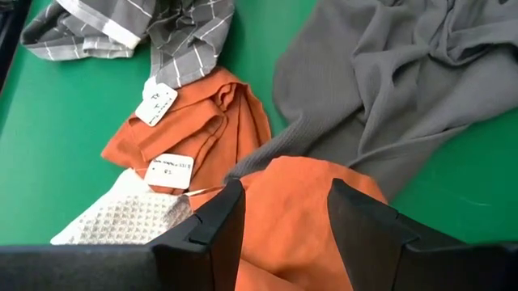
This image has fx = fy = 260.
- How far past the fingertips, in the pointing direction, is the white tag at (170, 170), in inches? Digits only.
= 6.4
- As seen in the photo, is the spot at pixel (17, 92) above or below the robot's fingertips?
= above
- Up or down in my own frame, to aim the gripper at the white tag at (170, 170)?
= down
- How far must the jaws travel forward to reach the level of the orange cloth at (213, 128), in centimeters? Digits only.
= 18.9
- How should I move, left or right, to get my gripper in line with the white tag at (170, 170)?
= left
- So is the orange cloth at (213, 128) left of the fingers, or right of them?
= left
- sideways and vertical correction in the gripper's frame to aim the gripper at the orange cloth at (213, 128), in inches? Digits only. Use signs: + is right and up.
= -2.6, -1.0
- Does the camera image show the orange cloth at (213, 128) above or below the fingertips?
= above
